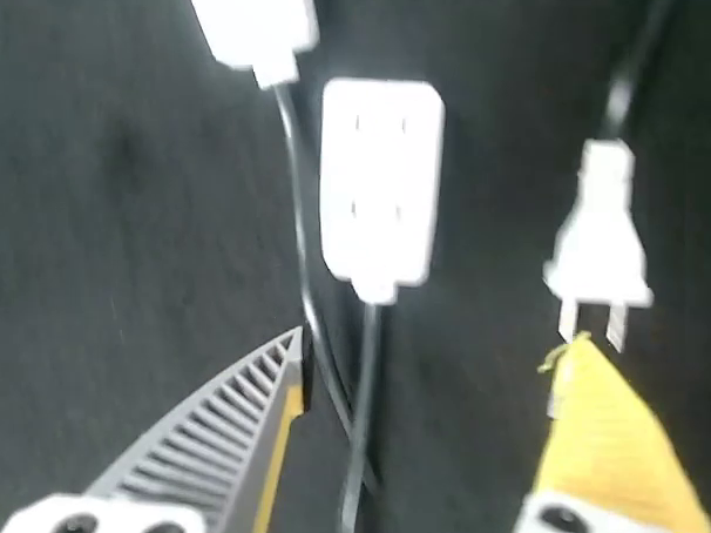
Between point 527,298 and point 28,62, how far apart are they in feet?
0.554

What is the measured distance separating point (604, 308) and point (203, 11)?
138 mm

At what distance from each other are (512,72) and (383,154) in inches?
1.70

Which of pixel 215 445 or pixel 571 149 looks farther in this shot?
pixel 571 149

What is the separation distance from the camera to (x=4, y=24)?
0.529 feet

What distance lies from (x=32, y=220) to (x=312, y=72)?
10.5cm

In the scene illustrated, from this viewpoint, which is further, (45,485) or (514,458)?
(45,485)

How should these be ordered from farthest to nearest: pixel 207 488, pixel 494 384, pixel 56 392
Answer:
1. pixel 56 392
2. pixel 494 384
3. pixel 207 488

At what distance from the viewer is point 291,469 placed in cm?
18.0

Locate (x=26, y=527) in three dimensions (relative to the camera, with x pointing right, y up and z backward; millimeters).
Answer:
(-43, -34, -69)

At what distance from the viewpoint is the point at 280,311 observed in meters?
0.169

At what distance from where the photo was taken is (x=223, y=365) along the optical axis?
0.175 m

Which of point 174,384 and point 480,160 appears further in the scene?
point 174,384

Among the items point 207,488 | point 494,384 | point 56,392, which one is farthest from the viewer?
point 56,392

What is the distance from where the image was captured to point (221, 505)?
0.080 meters

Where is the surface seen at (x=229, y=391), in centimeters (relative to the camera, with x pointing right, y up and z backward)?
(-2.4, -2.4, -10.1)

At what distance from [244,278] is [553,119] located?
0.333ft

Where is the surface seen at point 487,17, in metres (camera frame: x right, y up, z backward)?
(0.035, 0.067, -0.145)

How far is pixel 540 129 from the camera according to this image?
0.149m

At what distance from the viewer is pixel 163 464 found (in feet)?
0.281

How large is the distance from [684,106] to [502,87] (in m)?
0.047

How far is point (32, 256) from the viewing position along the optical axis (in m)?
0.176

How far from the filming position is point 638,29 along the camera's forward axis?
5.56 inches
